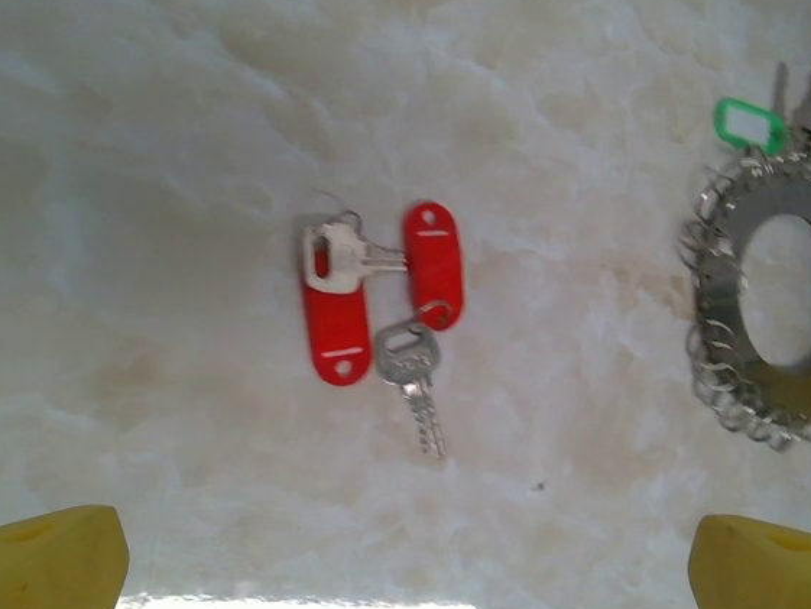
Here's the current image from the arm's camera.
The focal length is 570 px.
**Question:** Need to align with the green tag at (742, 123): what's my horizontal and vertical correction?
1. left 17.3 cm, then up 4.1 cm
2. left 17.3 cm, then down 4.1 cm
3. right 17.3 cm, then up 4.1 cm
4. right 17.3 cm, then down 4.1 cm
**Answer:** 3

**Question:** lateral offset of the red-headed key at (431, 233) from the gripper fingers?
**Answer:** right 0.8 cm

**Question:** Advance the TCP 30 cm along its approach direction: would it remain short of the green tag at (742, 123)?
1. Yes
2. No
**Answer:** 2

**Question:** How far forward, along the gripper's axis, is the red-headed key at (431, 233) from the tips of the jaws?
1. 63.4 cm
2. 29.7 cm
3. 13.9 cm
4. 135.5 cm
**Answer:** 3

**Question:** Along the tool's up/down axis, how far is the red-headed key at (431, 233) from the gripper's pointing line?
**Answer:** up 1.1 cm

